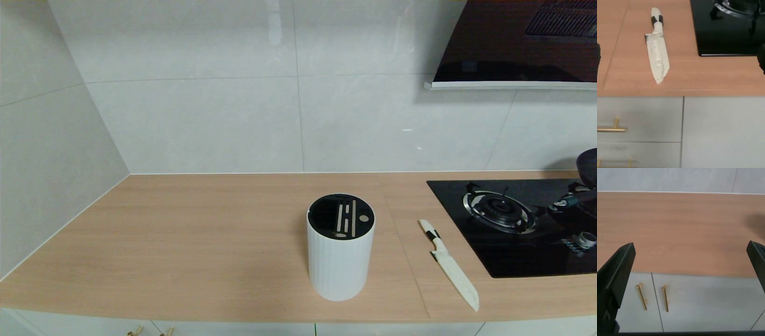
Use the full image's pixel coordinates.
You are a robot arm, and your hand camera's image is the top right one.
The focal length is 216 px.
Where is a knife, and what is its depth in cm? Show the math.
Pixel: (657, 54)
Opposite edges: (646, 47), (666, 44)
Apparent size = √((666 − 646)² + (47 − 44)²) = 20 px
True size ≈ 4.4 cm
Distance from the camera = focal length × true size / apparent size = 216 × 4.4 / 20 = 47.5 cm
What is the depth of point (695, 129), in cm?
52.6
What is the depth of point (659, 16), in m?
0.553
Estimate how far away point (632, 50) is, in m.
0.485
